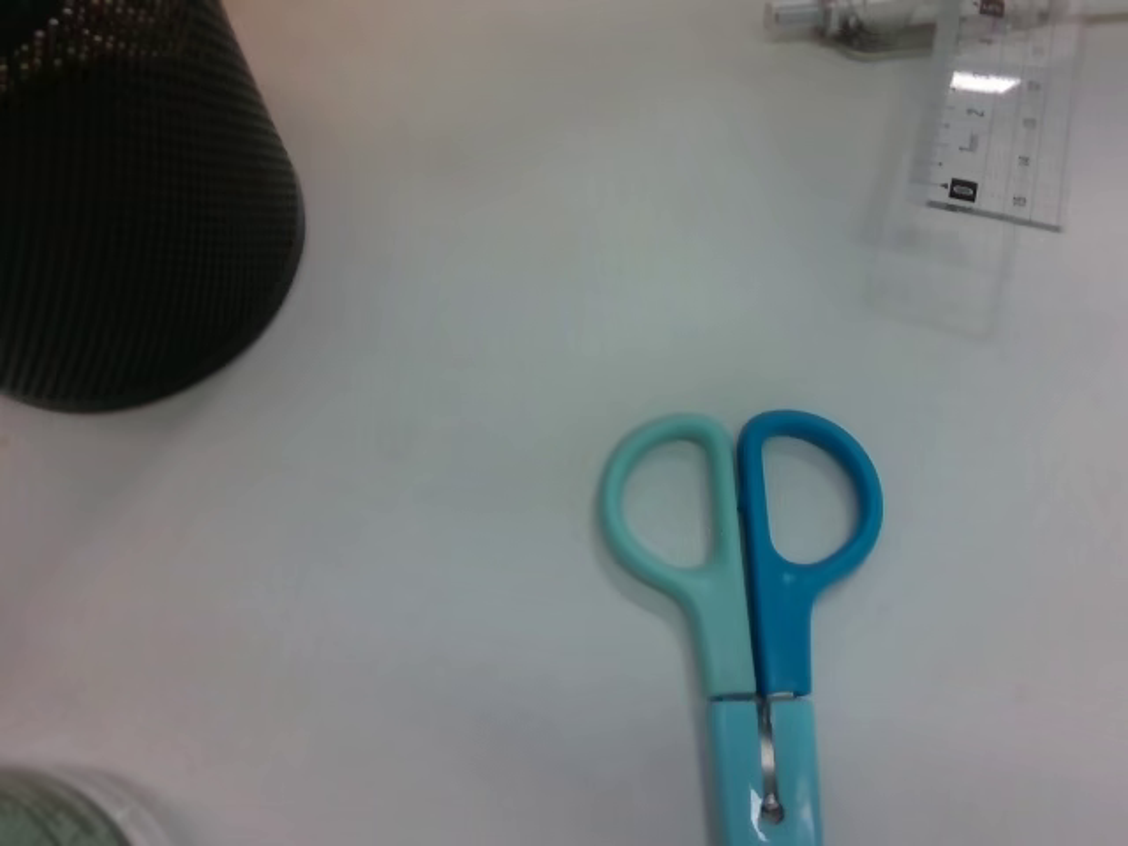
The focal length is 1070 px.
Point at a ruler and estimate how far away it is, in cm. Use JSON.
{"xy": [993, 150], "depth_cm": 21.6}
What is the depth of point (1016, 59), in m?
0.23
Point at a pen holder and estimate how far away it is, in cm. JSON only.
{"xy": [154, 224], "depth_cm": 17.5}
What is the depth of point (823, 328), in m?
0.22
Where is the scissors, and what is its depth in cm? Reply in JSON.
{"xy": [749, 598], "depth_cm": 20.2}
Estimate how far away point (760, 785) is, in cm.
18.8
